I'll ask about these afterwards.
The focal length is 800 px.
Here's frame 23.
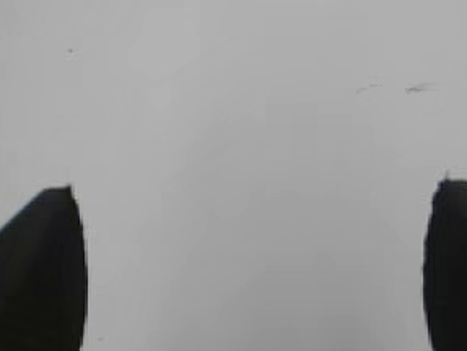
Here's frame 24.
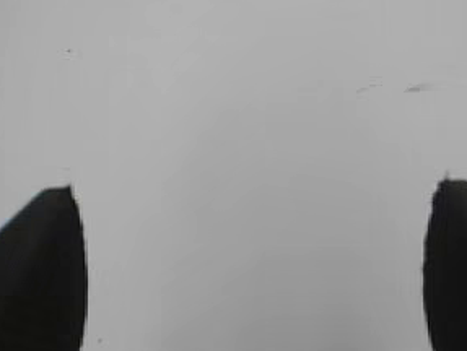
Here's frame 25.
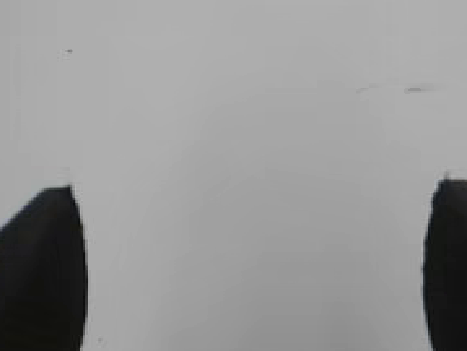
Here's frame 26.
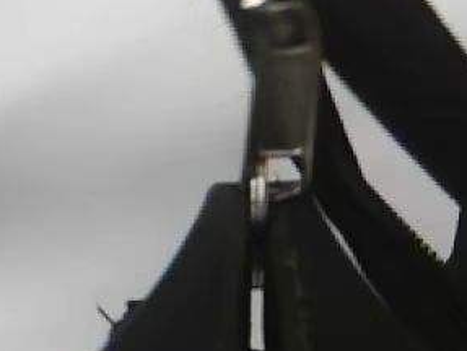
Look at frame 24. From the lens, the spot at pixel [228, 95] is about thirty-six centimetres away.
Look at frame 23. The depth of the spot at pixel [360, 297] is thirty-two centimetres.
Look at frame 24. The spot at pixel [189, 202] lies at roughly thirty-four centimetres from the camera.
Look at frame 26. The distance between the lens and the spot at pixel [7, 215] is thirty-six centimetres.
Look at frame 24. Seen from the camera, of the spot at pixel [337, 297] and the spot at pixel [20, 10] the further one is the spot at pixel [20, 10].
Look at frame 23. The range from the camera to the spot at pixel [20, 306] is nine centimetres.
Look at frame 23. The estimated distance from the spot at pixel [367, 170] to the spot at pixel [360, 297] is six centimetres.
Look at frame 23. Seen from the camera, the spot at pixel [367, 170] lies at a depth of thirty-five centimetres.
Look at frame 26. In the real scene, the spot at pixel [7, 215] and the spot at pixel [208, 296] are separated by twenty-eight centimetres, point to point.
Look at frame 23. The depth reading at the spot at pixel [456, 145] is thirty-five centimetres.
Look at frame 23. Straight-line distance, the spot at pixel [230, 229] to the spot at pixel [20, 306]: twenty-four centimetres.
